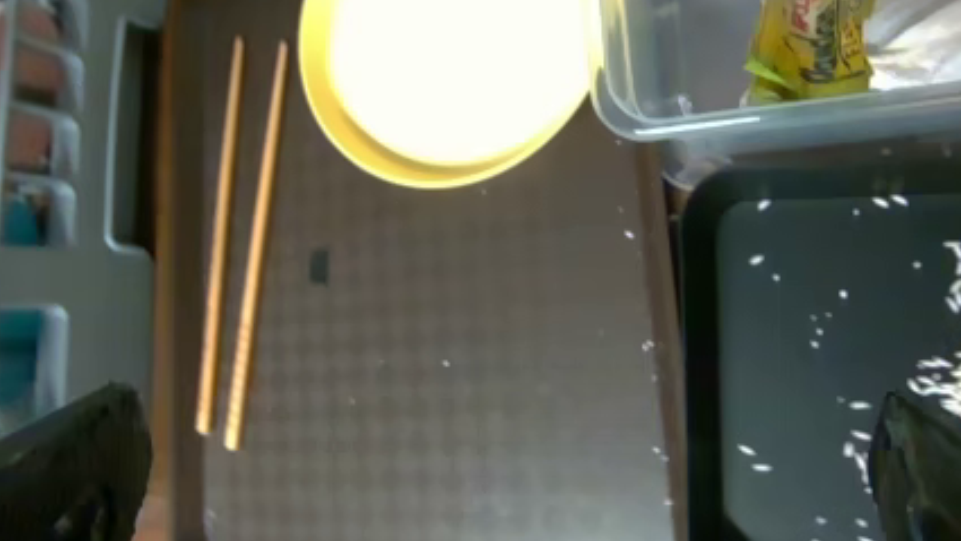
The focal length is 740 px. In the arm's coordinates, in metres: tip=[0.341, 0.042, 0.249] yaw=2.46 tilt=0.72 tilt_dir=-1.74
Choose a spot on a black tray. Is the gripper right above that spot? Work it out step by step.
Black tray: at (769, 406)
Where the gripper would land: (728, 358)
Gap right in the image: about 0.016 m
Gap up in the image: about -0.019 m
Image right, in the arm's axes = (cos(yaw), sin(yaw)) = (cos(2.46), sin(2.46)) = (-0.777, 0.630)
Image up, in the arm's axes = (-sin(yaw), cos(yaw)) = (-0.630, -0.777)
Move = gap right * image right + gap up * image up = 0.016 * (-0.777, 0.630) + (-0.019) * (-0.630, -0.777) = (0.000, 0.025) m
Goal = tip + move = (0.341, 0.042) + (0.000, 0.025) = (0.341, 0.067) m
Distance to move = sqrt(0.000^2 + 0.025^2) = 0.025 m
Lined up (within 0.02 m)? 0.025 >= 0.02, so no
